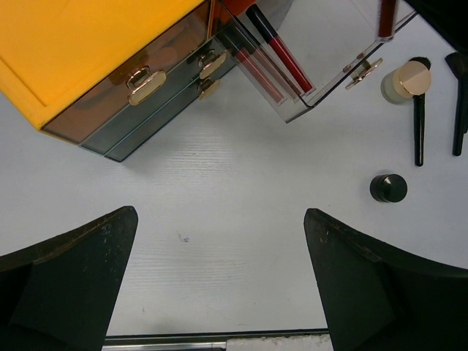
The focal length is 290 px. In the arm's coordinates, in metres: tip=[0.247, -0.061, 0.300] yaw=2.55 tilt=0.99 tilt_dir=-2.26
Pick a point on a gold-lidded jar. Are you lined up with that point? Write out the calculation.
Gold-lidded jar: pixel (406, 80)
Going straight down, the gripper lands at: (198, 209)
Error right in the image: about 0.317 m
Error up in the image: about 0.200 m
Image right, in the arm's axes = (cos(yaw), sin(yaw)) = (cos(2.55), sin(2.55)) = (-0.830, 0.558)
Image up, in the arm's axes = (-sin(yaw), cos(yaw)) = (-0.558, -0.830)
Move = error right * image right + error up * image up = 0.317 * (-0.830, 0.558) + 0.200 * (-0.558, -0.830) = (-0.375, 0.011) m
Goal = tip + move = (0.247, -0.061) + (-0.375, 0.011) = (-0.128, -0.050) m
Distance to move = sqrt((-0.375)^2 + 0.011^2) = 0.375 m
Lined up (within 0.02 m)? 0.375 >= 0.02, so no
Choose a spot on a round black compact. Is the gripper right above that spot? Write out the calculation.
Round black compact: pixel (388, 188)
Going straight down, the gripper lands at: (198, 209)
Error right in the image: about 0.289 m
Error up in the image: about 0.033 m
Image right, in the arm's axes = (cos(yaw), sin(yaw)) = (cos(2.55), sin(2.55)) = (-0.830, 0.558)
Image up, in the arm's axes = (-sin(yaw), cos(yaw)) = (-0.558, -0.830)
Move = error right * image right + error up * image up = 0.289 * (-0.830, 0.558) + 0.033 * (-0.558, -0.830) = (-0.258, 0.134) m
Goal = tip + move = (0.247, -0.061) + (-0.258, 0.134) = (-0.011, 0.073) m
Distance to move = sqrt((-0.258)^2 + 0.134^2) = 0.291 m
Lined up (within 0.02 m)? 0.291 >= 0.02, so no
